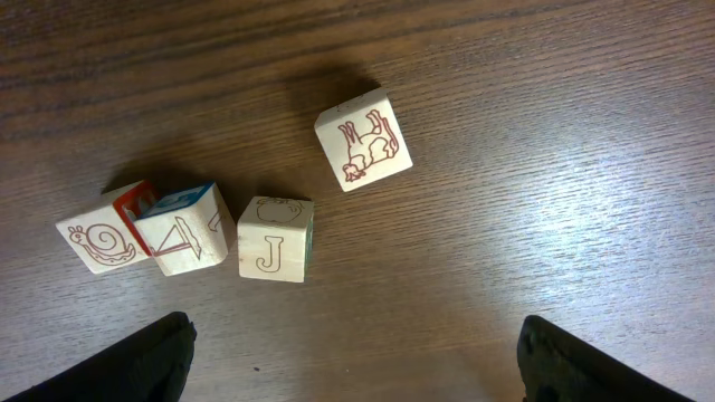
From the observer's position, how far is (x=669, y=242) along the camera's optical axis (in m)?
0.19

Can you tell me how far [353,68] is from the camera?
0.16 m

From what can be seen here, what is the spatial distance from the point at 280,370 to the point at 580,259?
192 millimetres

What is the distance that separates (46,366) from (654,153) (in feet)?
1.23

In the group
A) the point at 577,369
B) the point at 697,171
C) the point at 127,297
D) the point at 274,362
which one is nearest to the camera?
the point at 577,369

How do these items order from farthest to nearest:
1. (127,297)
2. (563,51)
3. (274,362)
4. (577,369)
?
(274,362), (127,297), (563,51), (577,369)

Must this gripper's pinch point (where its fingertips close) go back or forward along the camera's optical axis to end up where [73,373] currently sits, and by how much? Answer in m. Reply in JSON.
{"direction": "back", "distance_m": 0.033}

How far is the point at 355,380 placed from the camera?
238 millimetres

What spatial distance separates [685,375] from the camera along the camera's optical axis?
23.3 centimetres

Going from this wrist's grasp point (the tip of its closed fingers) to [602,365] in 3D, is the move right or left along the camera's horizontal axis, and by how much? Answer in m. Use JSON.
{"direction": "right", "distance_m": 0.046}

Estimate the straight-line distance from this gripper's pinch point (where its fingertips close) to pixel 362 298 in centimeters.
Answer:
11.7

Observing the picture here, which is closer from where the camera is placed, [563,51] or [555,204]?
[563,51]

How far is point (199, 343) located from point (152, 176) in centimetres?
11.2

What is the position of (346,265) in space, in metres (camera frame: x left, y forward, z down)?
(0.004, 0.200, 0.036)

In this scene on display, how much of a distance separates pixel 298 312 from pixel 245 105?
0.12 meters

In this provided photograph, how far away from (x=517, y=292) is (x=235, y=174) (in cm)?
16.8

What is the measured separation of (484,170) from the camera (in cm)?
17.6

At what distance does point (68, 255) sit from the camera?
20.0 cm

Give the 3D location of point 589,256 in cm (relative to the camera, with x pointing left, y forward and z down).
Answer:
(-12.8, 19.6, 3.1)

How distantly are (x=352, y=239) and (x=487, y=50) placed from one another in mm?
110

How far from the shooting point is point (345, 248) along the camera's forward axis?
0.641ft

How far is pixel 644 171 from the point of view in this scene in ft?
0.57

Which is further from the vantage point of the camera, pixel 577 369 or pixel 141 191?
pixel 141 191

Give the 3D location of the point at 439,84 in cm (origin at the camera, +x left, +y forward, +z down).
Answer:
(-3.8, 15.9, -5.1)

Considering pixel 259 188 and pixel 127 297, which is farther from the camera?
pixel 127 297

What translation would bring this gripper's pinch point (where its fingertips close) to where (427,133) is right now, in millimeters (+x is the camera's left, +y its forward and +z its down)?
(-34, 74, -66)

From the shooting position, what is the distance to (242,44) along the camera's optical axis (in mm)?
154
